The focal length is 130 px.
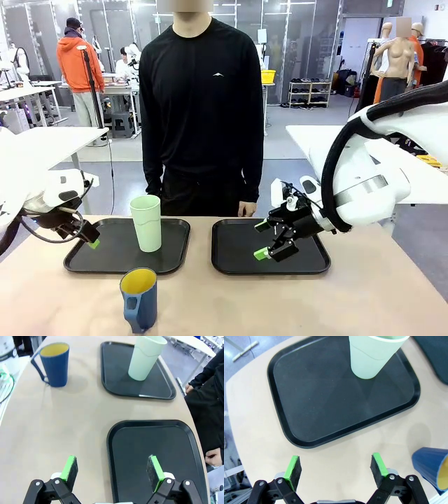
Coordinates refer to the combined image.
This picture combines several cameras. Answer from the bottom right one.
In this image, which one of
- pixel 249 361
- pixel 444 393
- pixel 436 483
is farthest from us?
pixel 249 361

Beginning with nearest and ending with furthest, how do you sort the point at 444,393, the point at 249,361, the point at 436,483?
the point at 436,483, the point at 444,393, the point at 249,361

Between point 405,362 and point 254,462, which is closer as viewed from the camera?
point 405,362

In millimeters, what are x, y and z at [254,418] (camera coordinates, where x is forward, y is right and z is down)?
(292, -218, -10)

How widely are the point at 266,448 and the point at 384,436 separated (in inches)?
11.34

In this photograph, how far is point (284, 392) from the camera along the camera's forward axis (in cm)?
28.5

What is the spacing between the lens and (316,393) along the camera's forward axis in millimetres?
280

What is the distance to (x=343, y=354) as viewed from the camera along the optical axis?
0.917ft

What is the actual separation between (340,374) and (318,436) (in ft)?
0.492

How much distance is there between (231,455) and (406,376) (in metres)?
1.866

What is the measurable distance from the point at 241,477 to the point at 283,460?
1.441 meters

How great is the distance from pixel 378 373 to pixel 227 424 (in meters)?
1.771

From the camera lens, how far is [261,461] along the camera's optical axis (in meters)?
0.287

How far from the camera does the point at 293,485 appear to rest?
0.101m

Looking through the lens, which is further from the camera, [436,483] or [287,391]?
[287,391]

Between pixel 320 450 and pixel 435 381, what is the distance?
36.5 cm

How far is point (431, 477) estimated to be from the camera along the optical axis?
6.60 inches

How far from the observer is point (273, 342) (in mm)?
1240

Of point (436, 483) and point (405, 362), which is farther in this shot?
point (405, 362)

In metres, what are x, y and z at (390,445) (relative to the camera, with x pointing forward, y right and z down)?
(0.270, 0.125, 0.052)

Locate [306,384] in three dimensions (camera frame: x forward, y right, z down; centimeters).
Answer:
(28.2, -6.9, -8.8)

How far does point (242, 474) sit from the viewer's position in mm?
1134

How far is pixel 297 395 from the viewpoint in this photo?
282 millimetres
